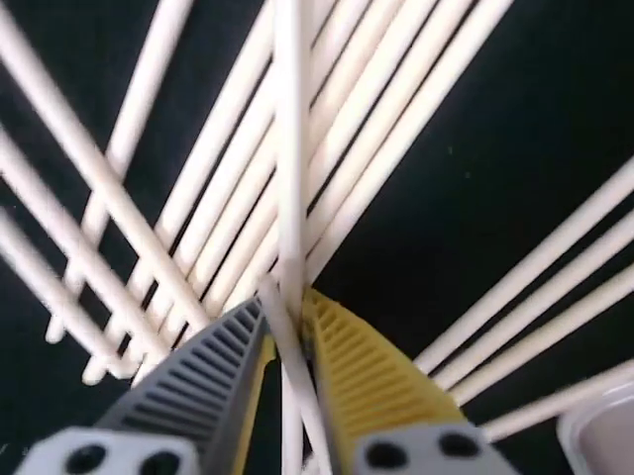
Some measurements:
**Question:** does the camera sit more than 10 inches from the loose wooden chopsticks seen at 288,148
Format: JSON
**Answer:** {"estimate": false}

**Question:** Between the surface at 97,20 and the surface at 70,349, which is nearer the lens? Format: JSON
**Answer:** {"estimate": "surface at 97,20"}

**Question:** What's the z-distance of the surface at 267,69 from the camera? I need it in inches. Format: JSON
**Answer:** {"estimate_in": 4.2}

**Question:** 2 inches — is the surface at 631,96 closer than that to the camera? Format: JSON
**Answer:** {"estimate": false}

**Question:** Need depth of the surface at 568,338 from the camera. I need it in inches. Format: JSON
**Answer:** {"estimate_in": 5.4}

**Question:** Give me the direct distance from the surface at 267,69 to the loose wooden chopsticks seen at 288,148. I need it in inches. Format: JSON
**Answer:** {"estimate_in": 0.7}

